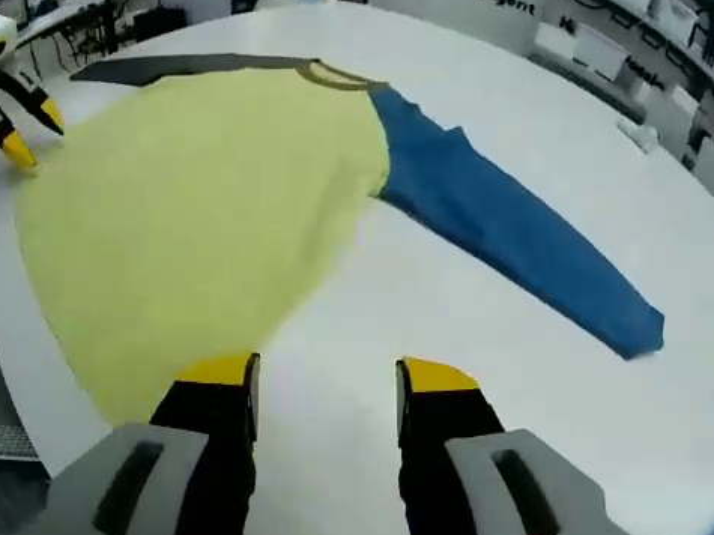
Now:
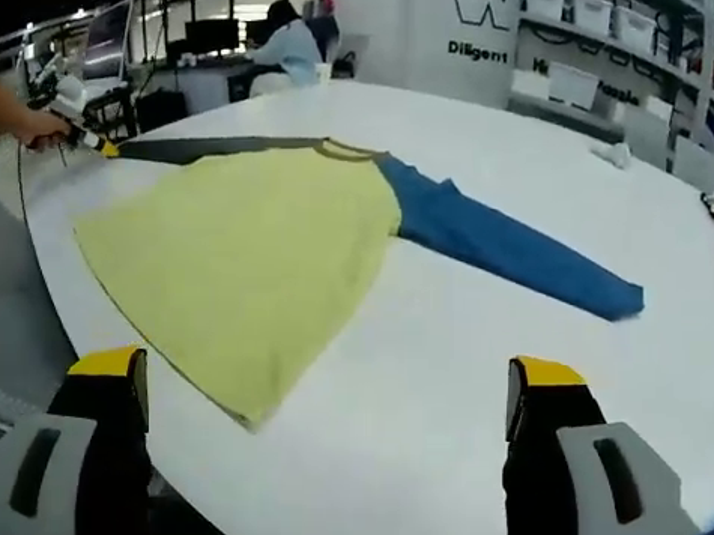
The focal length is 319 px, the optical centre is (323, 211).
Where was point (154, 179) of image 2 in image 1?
[109, 104]
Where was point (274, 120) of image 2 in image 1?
[261, 38]
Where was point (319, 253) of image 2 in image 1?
[270, 212]
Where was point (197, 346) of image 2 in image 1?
[101, 332]
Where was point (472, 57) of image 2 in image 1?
[497, 2]
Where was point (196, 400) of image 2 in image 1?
[93, 404]
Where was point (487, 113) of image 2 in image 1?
[508, 59]
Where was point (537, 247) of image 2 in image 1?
[555, 238]
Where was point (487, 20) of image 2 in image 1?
out of view
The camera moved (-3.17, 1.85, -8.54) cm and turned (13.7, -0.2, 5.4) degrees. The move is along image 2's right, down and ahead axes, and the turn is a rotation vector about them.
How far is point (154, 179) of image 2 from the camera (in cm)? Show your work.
Same point in image 1: (109, 104)
Lens distortion: too large to triangulate
Estimated depth ≈ 46.2 cm
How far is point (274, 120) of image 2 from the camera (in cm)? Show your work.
Same point in image 1: (261, 38)
Lens distortion: too large to triangulate
Estimated depth ≈ 71.6 cm
